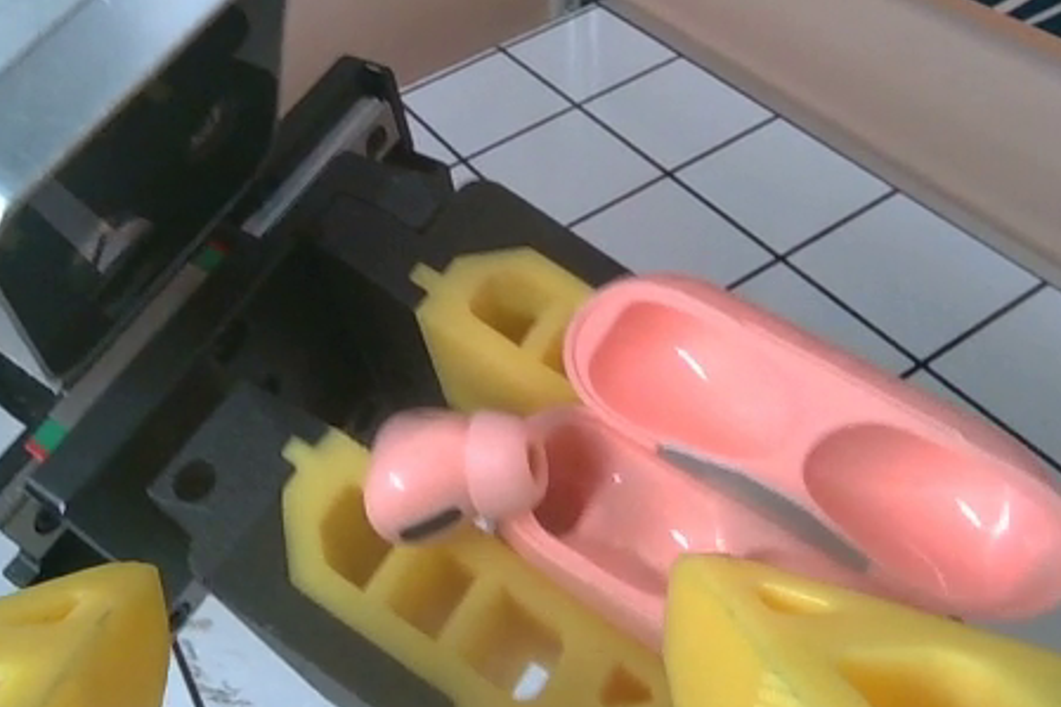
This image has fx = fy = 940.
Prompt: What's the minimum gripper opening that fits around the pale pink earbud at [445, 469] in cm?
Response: 1.3

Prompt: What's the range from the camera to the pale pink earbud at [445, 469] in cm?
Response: 10.8

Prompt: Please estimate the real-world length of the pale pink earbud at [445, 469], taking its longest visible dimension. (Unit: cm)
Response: 2.1

